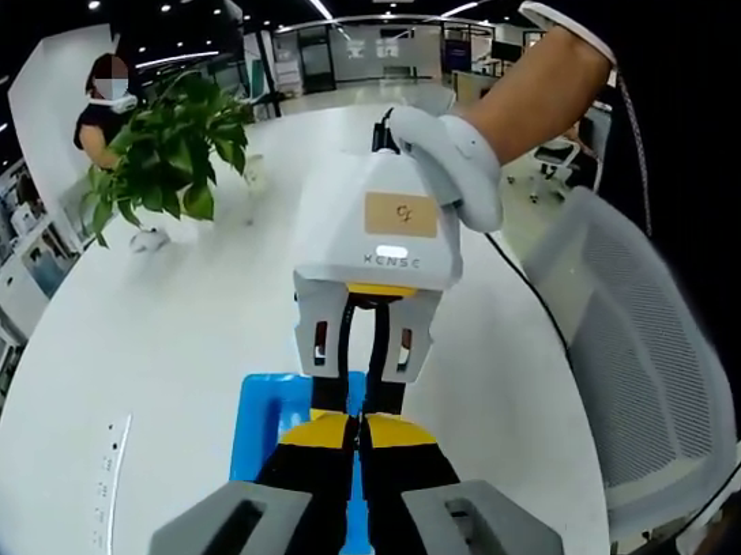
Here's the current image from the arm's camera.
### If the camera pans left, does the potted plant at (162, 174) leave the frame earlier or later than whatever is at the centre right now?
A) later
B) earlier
A

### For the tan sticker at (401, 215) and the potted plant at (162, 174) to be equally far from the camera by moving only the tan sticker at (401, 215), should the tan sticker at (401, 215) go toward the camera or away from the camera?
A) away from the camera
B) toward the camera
A

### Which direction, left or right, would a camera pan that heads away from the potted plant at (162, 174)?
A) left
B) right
B

